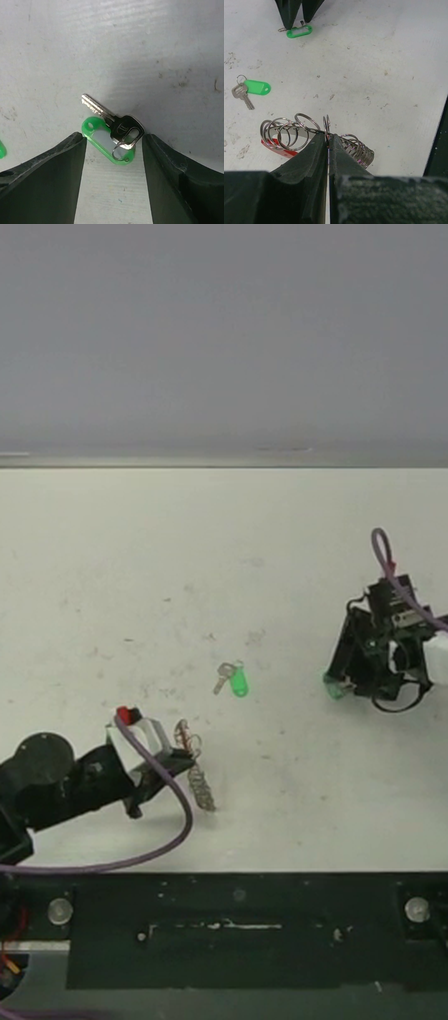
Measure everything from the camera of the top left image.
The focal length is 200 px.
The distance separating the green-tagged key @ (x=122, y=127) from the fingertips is 1 cm.
